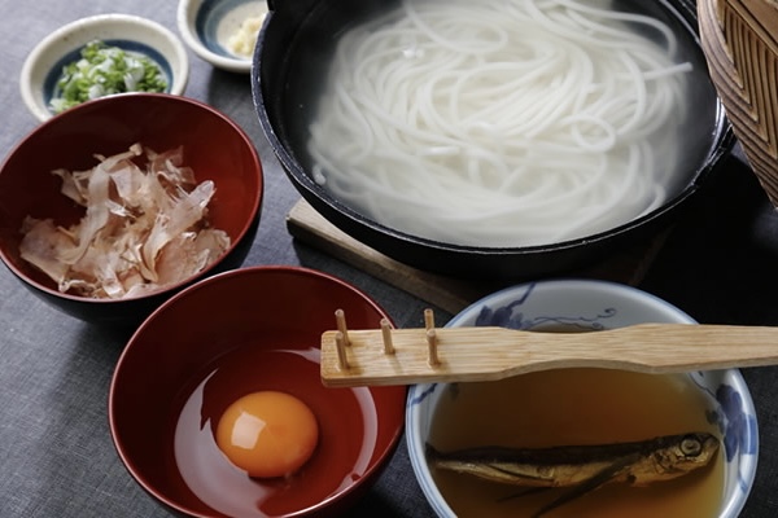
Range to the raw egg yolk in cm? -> 54.5 centimetres, roughly.
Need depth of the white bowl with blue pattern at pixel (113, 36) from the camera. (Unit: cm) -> It's roughly 71.8 centimetres from the lens.
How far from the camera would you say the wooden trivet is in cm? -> About 61.0 centimetres.
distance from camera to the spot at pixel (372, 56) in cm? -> Depth: 65.7 centimetres.
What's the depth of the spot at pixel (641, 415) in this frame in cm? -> I'd say 53.9 centimetres.
